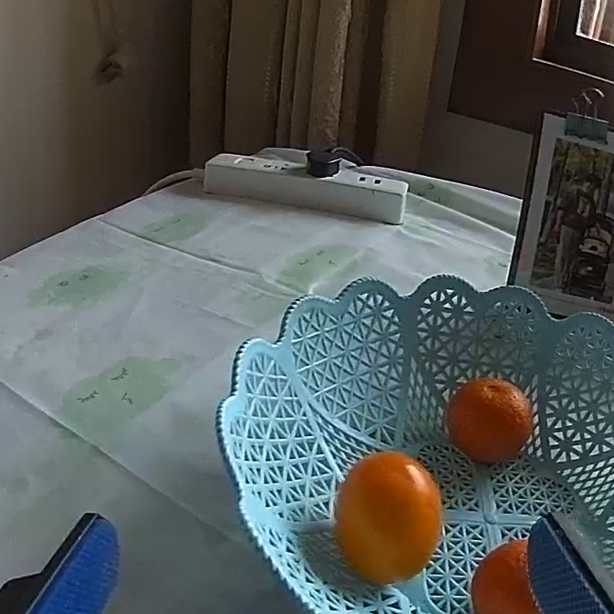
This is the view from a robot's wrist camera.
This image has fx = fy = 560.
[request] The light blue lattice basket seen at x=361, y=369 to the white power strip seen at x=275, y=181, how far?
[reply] approximately 287 millimetres
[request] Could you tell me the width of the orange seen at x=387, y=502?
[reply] approximately 36 millimetres
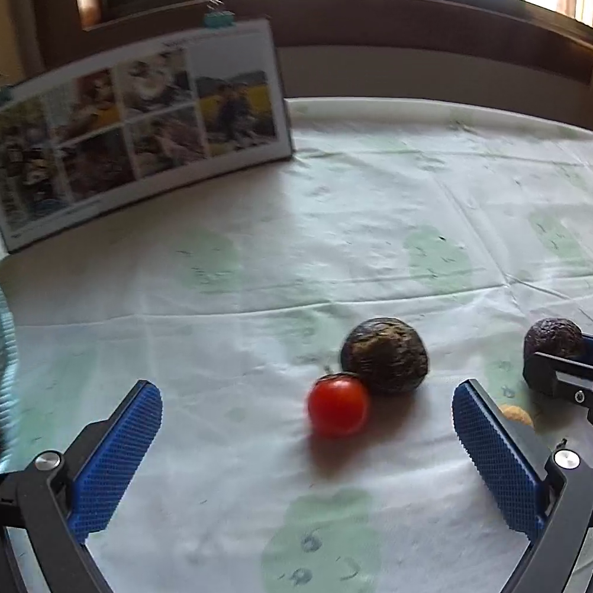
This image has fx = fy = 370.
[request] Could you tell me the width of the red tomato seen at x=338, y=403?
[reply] approximately 26 millimetres
